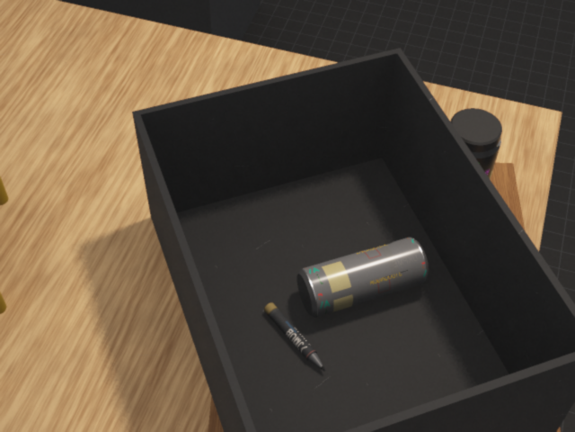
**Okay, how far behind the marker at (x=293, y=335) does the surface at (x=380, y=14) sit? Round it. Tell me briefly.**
151 cm, approximately.

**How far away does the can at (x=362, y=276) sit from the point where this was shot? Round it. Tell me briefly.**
The camera is 88 cm from the can at (x=362, y=276).

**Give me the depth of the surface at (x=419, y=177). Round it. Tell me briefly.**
Close to 96 cm.

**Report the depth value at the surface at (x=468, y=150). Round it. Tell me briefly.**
About 84 cm from the camera.

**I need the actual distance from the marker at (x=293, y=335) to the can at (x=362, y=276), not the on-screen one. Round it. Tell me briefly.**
I get 9 cm.

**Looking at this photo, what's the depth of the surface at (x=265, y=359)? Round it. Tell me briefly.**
Approximately 88 cm.

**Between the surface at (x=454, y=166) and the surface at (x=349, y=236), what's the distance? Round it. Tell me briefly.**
I get 17 cm.

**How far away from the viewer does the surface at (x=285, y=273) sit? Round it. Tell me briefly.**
It's about 95 cm away.

